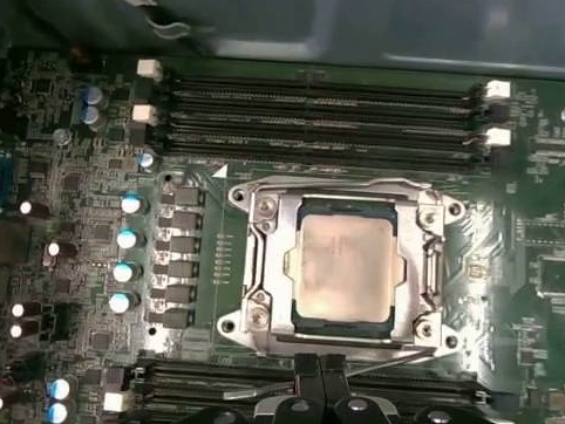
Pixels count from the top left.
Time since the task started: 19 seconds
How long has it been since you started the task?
It has been 19 seconds since I started the task.
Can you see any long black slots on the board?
Yes, there are long black slots on the board.
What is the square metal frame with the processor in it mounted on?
The green circuit board
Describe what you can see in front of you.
I'm looking down at a green circuit board with a processor held in a silver metal frame. Long black memory slots run above and below it, and small cylindrical capacitors and other components are scattered on the left. The dark tips of my gripper show at the bottom edge of the view.
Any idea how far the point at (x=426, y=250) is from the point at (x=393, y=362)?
They're about 4.8 centimetres apart.
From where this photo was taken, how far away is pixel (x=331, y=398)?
Close to 12.3 centimetres.
